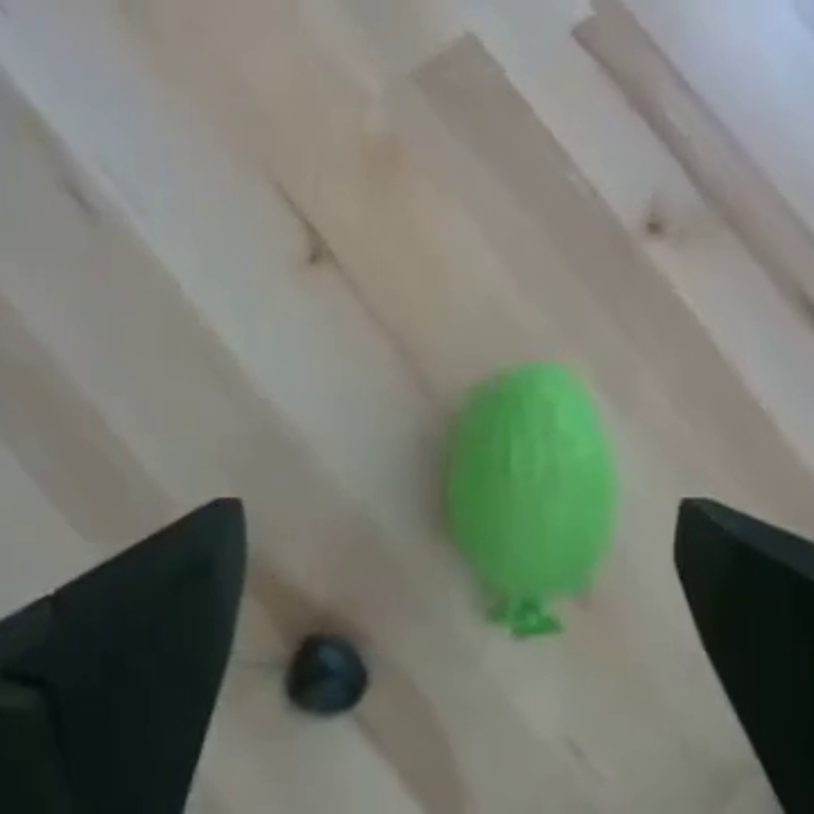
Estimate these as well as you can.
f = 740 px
To fit around the tiny dark ball, the fingers should spread 2.5 centimetres.
The distance from the camera to the tiny dark ball is 21.9 centimetres.
